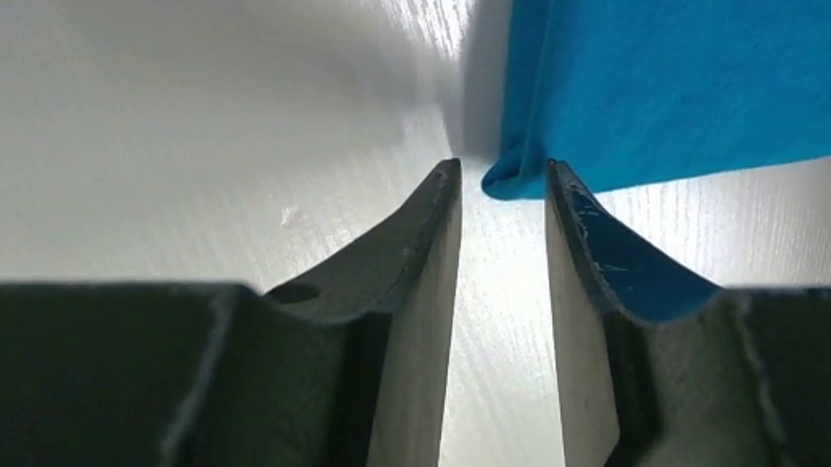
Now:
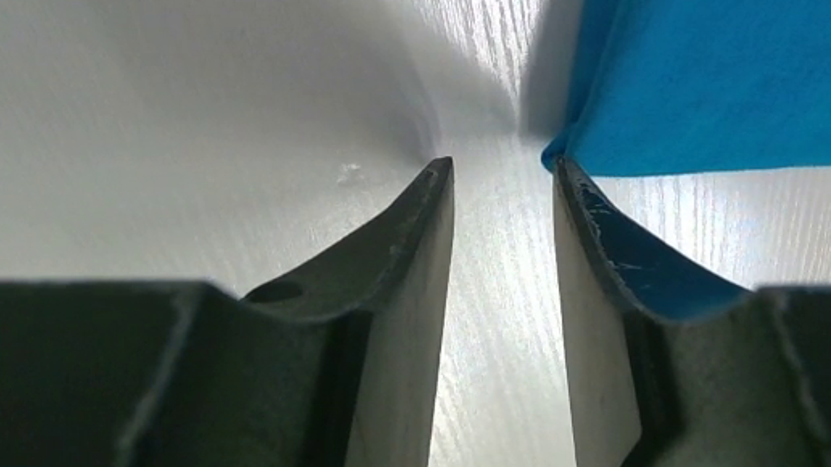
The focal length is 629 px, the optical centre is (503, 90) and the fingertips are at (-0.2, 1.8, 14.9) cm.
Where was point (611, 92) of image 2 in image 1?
[546, 126]
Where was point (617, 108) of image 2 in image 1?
[552, 138]
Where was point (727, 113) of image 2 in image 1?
[652, 131]
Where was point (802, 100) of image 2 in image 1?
[721, 113]
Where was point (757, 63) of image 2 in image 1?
[675, 84]
